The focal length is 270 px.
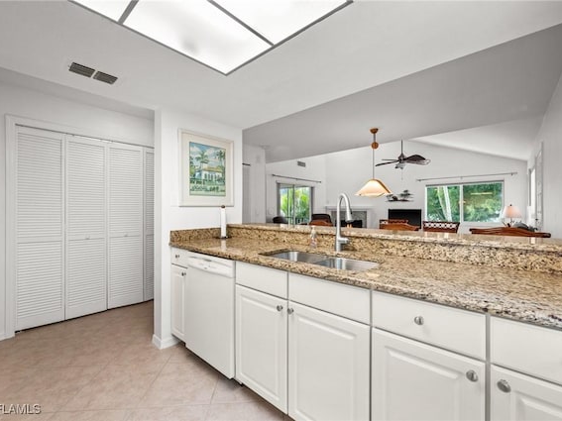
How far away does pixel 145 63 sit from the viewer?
5.78ft

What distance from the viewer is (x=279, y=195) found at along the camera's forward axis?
7396 millimetres

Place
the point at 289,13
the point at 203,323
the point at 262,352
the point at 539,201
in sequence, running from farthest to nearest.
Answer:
the point at 539,201 → the point at 203,323 → the point at 262,352 → the point at 289,13

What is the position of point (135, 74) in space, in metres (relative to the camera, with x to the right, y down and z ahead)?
(-1.00, -0.93, 1.89)

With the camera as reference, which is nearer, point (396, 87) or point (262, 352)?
point (262, 352)

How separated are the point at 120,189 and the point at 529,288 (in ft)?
12.0

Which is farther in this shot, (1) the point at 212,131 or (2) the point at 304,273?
(1) the point at 212,131

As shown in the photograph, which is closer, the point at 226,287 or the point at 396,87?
the point at 226,287

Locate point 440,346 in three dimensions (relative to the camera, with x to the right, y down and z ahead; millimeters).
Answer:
(562, 477, 930)

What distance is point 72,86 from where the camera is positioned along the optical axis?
2.08 meters

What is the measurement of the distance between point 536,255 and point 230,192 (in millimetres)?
2474

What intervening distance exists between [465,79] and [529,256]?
1.89 m

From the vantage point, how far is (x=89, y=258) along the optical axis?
303 centimetres

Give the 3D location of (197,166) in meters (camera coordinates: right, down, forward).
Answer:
(-0.80, -0.42, 2.64)

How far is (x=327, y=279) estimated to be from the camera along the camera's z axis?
1261 mm

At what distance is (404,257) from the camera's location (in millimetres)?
1623

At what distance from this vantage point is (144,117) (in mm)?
3382

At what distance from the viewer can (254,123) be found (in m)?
2.86

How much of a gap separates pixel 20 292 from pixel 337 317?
307 centimetres

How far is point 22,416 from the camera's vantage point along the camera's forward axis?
160 centimetres

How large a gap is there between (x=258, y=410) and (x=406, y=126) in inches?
150

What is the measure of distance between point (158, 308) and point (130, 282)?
119 centimetres

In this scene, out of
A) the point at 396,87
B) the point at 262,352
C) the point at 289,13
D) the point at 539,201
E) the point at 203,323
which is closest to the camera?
the point at 289,13
